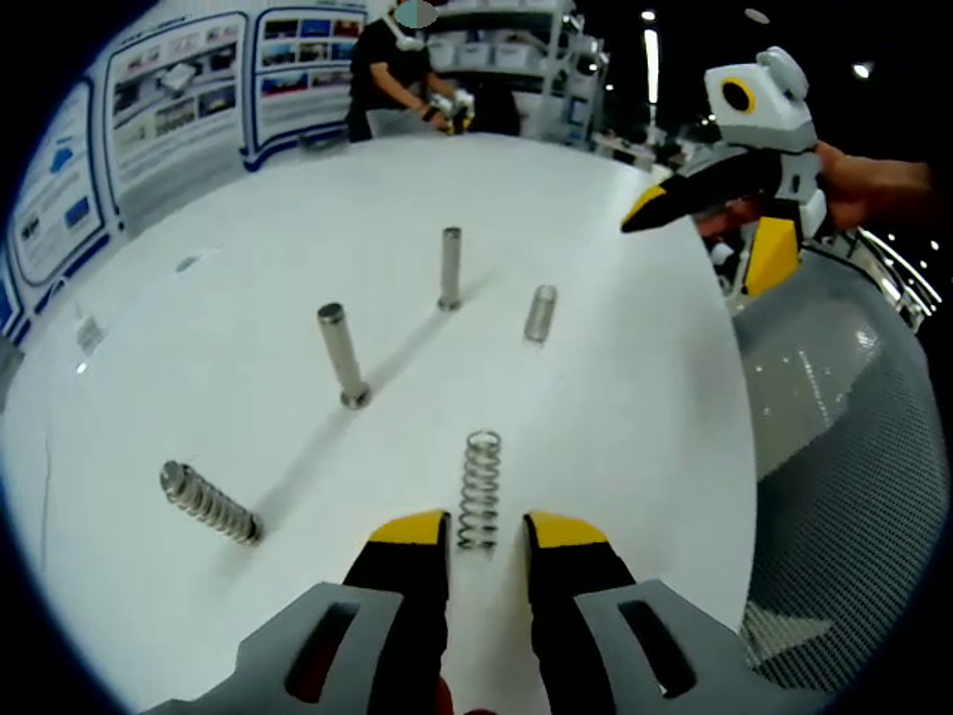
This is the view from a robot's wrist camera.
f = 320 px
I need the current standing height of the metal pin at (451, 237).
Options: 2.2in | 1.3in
2.2in

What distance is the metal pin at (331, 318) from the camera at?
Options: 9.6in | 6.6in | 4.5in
4.5in

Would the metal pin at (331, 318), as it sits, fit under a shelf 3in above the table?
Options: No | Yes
Yes

